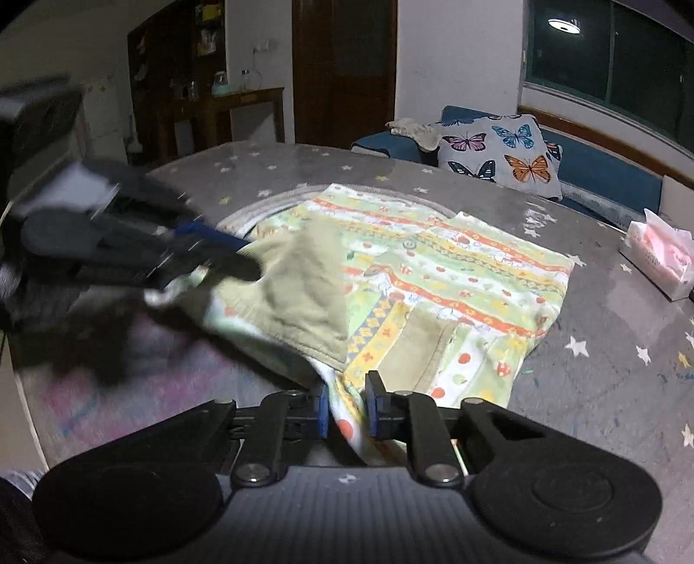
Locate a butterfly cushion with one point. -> x=499, y=152
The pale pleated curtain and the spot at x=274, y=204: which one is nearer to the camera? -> Not in view.
